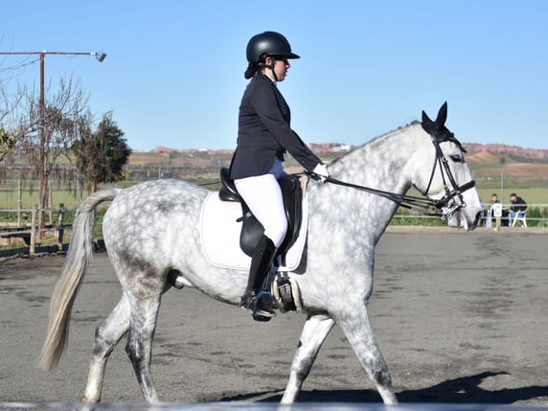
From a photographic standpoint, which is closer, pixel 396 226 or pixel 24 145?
pixel 24 145

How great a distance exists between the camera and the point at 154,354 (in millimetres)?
9741

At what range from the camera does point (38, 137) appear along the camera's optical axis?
3500cm

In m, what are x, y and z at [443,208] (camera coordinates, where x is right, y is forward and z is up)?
(1.23, 6.37, -0.02)

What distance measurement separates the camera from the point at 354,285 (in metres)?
6.09

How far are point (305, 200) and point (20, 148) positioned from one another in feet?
91.1

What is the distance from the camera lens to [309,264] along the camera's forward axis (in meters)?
6.20

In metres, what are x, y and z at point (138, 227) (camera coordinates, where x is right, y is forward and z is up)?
(-1.04, 6.76, -0.17)

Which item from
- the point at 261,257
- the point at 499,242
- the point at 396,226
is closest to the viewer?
the point at 261,257

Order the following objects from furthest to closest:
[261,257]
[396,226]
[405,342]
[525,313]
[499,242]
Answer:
[396,226]
[499,242]
[525,313]
[405,342]
[261,257]

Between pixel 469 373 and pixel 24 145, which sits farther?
pixel 24 145

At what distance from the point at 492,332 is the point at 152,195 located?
19.9ft

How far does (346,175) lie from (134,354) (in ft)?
6.80

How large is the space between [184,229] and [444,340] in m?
5.09

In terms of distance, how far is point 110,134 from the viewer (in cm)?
4752

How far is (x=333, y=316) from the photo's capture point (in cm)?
616

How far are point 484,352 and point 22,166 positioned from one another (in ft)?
99.7

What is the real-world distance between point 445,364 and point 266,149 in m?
4.02

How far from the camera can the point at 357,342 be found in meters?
6.04

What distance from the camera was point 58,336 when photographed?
685 centimetres

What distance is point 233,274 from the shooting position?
6388 millimetres

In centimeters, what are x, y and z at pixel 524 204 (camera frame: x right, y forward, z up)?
(1103, 3839, 4)

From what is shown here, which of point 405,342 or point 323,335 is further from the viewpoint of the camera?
point 405,342
